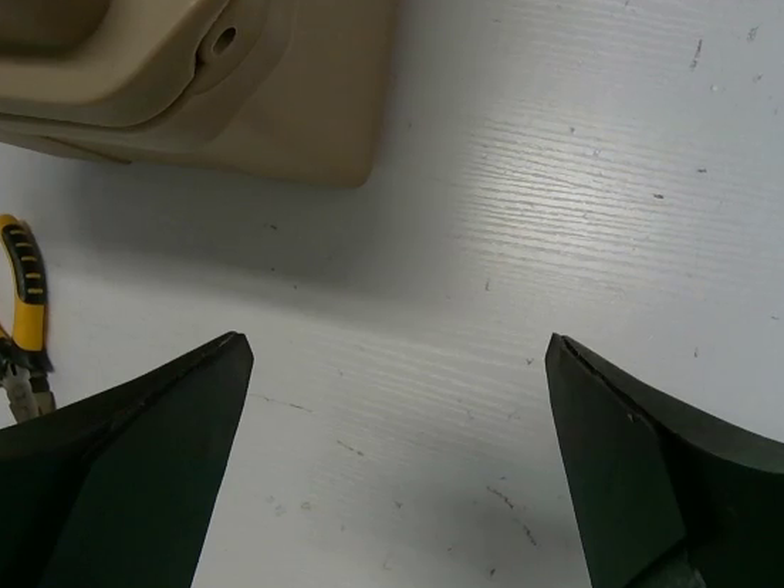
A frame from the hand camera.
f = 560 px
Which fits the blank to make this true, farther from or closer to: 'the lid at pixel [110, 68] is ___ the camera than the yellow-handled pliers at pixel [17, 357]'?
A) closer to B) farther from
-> A
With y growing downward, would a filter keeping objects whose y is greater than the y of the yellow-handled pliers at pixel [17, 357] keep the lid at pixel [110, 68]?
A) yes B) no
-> B
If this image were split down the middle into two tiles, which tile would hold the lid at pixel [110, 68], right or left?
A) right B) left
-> B
